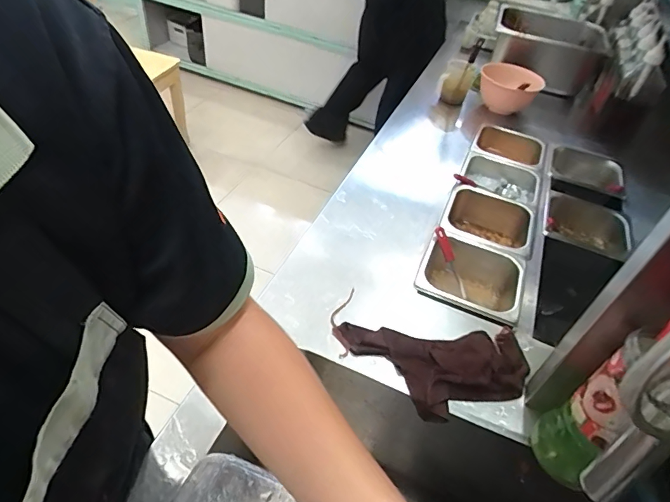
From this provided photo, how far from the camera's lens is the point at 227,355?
0.349 meters

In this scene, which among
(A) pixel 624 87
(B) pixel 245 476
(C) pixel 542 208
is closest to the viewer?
(B) pixel 245 476

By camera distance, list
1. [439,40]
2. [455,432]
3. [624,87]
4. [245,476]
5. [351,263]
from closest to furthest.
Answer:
[245,476]
[455,432]
[351,263]
[624,87]
[439,40]

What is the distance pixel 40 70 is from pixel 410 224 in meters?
0.696

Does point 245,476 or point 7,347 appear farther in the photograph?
point 245,476

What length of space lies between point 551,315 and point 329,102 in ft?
6.617

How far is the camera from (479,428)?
1.850ft

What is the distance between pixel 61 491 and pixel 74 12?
0.220m

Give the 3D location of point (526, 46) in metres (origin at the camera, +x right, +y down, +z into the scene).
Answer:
(0.565, -0.602, 1.298)

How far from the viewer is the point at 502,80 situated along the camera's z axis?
1101mm

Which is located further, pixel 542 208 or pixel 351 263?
pixel 542 208

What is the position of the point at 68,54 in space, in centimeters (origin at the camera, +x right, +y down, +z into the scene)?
(-10.9, -8.1, 18.1)

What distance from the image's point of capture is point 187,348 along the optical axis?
14.43 inches

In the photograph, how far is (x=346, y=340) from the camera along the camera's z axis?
0.628 meters

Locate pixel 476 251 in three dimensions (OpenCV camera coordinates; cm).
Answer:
(25.9, 0.2, 80.6)

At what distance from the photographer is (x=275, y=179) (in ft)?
7.570

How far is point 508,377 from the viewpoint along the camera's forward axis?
0.591 meters

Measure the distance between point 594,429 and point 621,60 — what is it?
105.0 centimetres

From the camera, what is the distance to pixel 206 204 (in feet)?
0.957

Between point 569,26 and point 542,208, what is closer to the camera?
point 542,208

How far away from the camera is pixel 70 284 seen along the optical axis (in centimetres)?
20.6

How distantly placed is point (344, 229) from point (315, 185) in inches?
54.99

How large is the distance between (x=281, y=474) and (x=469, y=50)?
5.304 feet
